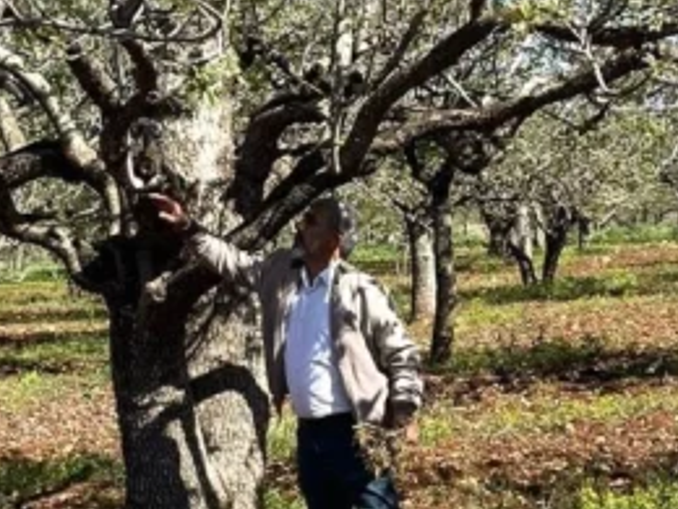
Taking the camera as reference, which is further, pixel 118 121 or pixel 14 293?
pixel 14 293

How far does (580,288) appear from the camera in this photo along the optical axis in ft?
106

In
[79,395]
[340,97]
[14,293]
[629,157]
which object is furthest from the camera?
[14,293]

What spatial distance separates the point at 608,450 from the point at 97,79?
6.15 m

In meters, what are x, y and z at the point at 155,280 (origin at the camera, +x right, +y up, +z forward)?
(-0.91, -0.13, 6.16)

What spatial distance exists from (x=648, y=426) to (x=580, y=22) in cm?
676

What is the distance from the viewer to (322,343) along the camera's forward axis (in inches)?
216

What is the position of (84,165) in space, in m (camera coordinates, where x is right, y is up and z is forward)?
(-1.29, 0.45, 6.32)

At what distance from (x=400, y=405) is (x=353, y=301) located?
0.49 metres

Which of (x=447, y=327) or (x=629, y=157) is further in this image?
(x=629, y=157)

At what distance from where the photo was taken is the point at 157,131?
6.75m

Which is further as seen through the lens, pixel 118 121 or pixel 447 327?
pixel 447 327

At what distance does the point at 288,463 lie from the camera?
10.8m

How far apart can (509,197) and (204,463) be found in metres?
16.7

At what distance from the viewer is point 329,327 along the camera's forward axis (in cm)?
550

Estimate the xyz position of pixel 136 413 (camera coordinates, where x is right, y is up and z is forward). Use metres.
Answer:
(-1.08, -0.85, 6.69)

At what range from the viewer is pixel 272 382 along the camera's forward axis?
225 inches

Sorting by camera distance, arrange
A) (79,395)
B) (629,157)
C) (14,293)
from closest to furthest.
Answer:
(79,395)
(629,157)
(14,293)

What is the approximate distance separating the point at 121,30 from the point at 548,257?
28896 mm

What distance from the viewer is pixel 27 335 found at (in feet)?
97.7

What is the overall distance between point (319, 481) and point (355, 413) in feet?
1.13

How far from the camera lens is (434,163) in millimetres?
18310

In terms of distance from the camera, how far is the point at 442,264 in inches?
701
